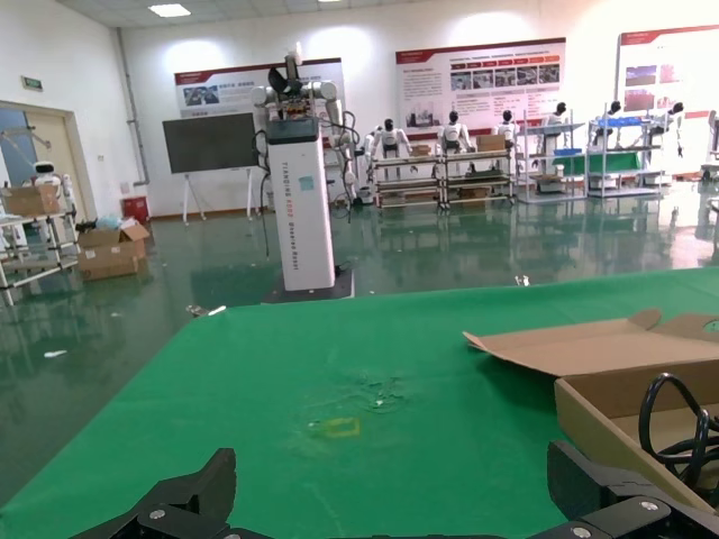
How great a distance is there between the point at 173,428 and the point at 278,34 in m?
6.882

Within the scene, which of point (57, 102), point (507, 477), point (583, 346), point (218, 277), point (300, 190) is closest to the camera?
point (507, 477)

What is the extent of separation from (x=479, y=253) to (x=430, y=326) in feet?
10.595

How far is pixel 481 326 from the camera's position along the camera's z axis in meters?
0.776

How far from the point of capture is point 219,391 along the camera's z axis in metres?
0.626

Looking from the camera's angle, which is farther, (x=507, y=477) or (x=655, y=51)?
(x=655, y=51)

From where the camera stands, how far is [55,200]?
14.580 ft

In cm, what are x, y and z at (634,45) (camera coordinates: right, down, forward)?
(385.9, -308.4, 605.4)

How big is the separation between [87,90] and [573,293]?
23.043 ft

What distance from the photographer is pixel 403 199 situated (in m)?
6.066

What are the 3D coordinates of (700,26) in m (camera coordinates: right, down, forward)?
(4.681, -3.280, 5.947)

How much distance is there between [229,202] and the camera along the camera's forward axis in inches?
268.76

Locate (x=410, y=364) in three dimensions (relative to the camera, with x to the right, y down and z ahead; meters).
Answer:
(0.080, 0.144, 0.653)

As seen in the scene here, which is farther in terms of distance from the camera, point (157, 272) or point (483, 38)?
point (483, 38)

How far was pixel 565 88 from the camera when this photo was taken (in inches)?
248.64

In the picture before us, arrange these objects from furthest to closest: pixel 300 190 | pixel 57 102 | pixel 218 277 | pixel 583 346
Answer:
pixel 57 102 → pixel 218 277 → pixel 300 190 → pixel 583 346

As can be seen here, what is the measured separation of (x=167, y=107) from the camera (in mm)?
6634

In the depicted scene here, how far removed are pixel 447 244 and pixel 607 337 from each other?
3.602 meters

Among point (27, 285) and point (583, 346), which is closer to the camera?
point (583, 346)

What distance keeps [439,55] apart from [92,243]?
515.9cm

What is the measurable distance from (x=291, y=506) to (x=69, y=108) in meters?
6.840

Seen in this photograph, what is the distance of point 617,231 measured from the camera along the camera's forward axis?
165.17 inches

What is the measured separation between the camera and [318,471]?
0.451 meters
